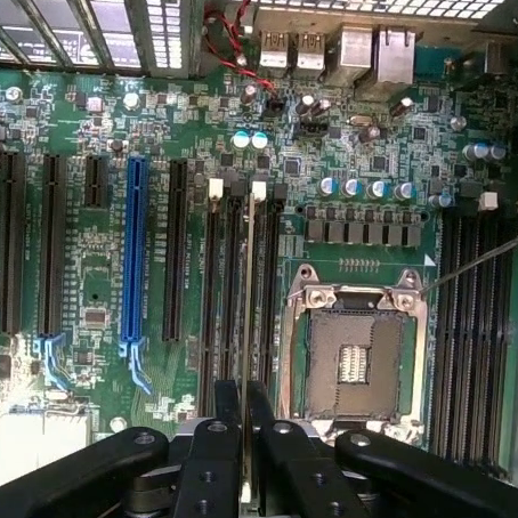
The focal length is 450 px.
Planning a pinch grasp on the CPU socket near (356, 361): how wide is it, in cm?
7.7

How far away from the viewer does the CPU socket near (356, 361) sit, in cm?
23.4

